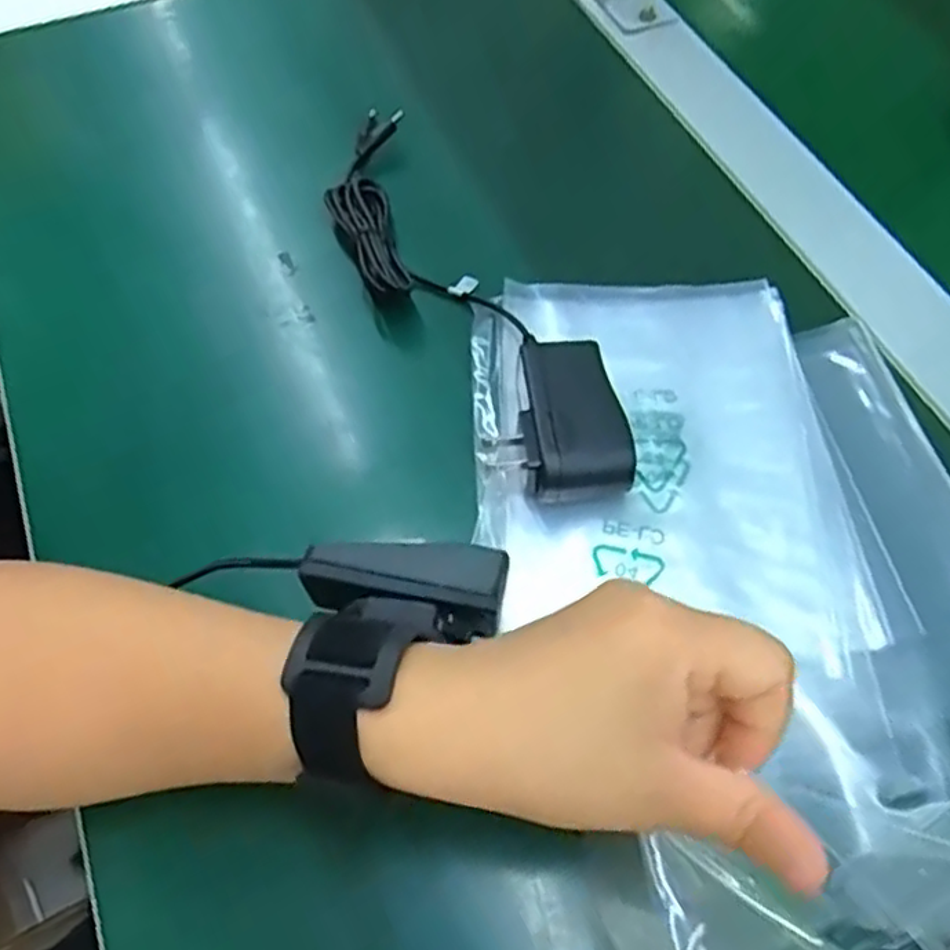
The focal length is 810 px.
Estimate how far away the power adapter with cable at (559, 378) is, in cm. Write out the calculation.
Opposite edges: (352, 161), (626, 490)
Actual span ≈ 21.3 cm
Span in the image = √((626 − 352)² + (490 − 161)²) = 428 px
Depth = focal length × actual span ÷ span in the image = 810 × 21.3 ÷ 428 = 40.3 cm
